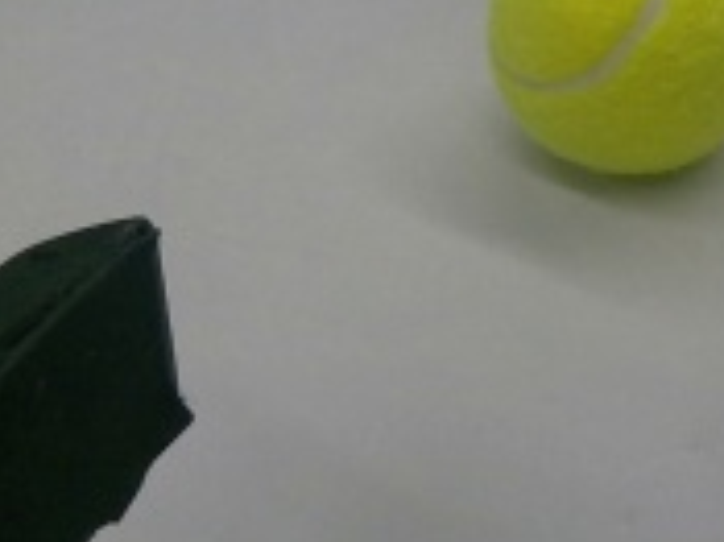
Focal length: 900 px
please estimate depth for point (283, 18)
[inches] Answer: The depth of point (283, 18) is 12 in.
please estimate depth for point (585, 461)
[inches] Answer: The depth of point (585, 461) is 6 in.
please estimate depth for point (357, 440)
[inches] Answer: The depth of point (357, 440) is 7 in.
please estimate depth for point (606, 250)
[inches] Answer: The depth of point (606, 250) is 8 in.
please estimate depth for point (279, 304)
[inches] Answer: The depth of point (279, 304) is 8 in.
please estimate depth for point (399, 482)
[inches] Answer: The depth of point (399, 482) is 6 in.
